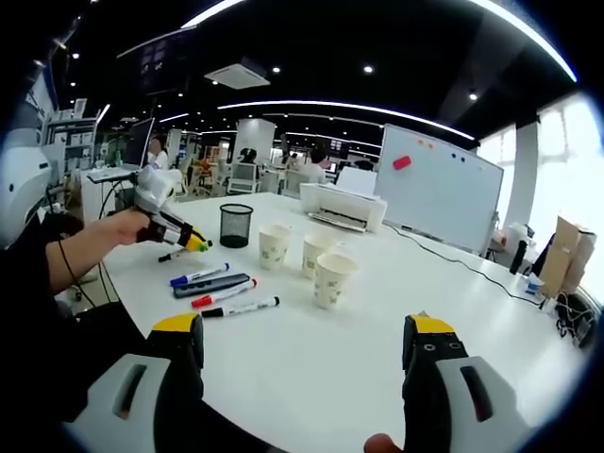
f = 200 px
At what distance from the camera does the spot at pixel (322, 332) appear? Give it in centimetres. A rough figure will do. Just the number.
28
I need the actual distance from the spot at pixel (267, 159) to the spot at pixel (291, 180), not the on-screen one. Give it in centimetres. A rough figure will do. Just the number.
223
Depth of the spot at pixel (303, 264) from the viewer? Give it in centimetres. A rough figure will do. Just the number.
44
